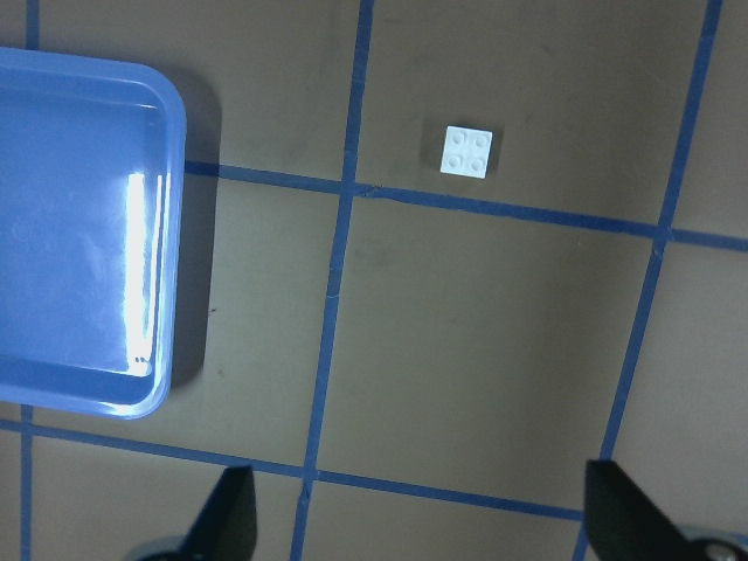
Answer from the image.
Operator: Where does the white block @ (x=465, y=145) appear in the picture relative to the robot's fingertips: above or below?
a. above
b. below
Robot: a
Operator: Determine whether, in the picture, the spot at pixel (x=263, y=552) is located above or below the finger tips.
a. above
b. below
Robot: b
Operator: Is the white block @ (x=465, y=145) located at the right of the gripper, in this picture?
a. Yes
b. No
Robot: a
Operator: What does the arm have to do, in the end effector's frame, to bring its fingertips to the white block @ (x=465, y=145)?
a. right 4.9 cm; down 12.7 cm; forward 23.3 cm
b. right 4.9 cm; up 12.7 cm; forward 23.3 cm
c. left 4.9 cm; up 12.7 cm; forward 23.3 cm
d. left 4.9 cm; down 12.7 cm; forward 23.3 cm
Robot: b
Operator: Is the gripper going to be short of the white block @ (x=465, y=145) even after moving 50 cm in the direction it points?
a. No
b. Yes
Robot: a
